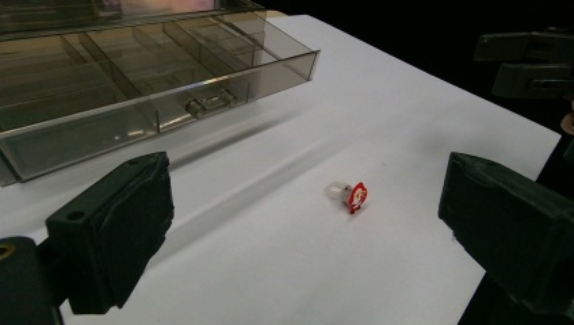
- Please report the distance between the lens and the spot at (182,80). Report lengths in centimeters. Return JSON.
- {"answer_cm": 24.3}
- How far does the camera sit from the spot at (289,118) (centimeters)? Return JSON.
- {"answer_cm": 33.7}
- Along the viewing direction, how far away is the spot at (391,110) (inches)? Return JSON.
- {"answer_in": 15.4}
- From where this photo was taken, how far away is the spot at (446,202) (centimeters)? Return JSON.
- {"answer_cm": 8.9}
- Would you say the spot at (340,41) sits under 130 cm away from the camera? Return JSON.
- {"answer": true}
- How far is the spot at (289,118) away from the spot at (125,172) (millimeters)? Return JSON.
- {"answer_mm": 270}
